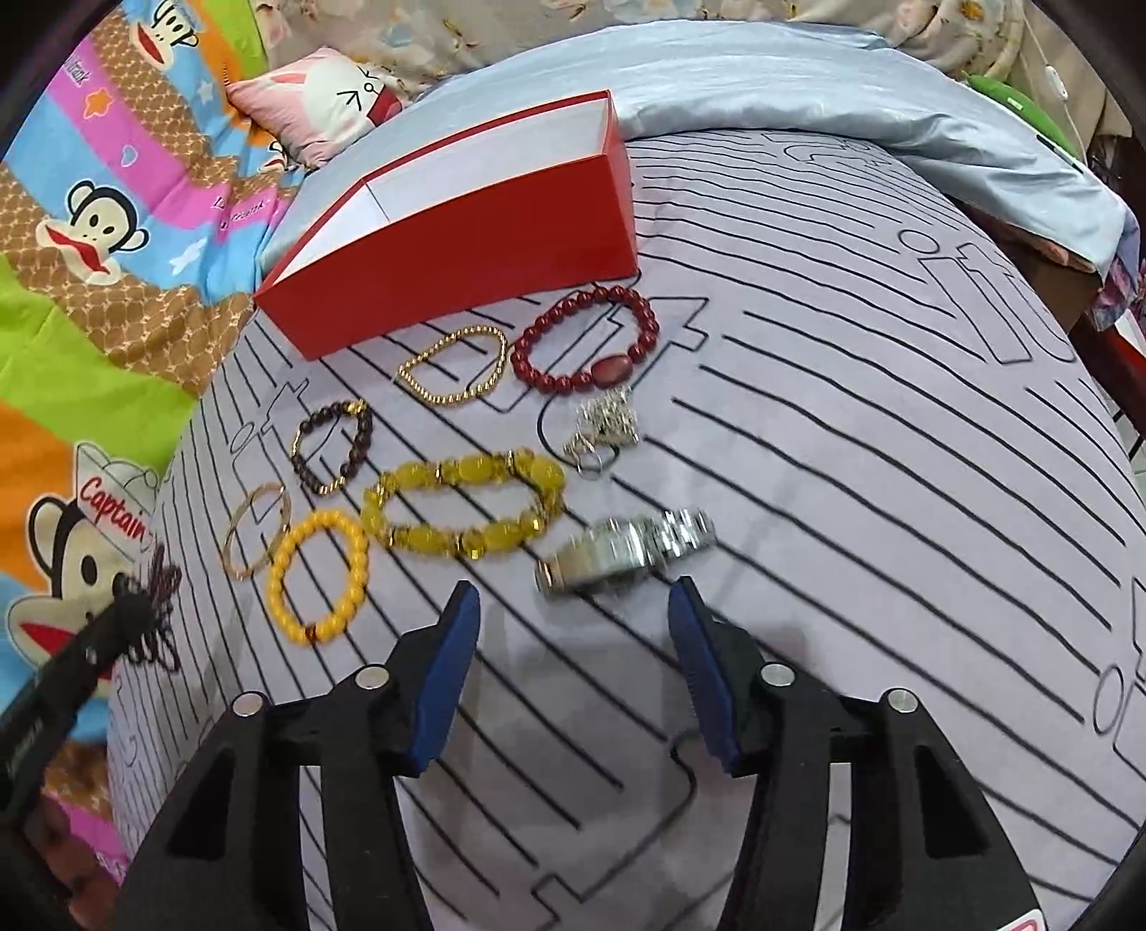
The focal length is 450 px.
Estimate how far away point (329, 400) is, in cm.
22.7
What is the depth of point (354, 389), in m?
0.223
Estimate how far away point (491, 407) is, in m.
0.184
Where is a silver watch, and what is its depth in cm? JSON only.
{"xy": [618, 548], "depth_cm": 12.3}
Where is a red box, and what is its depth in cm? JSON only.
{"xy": [515, 205], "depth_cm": 16.9}
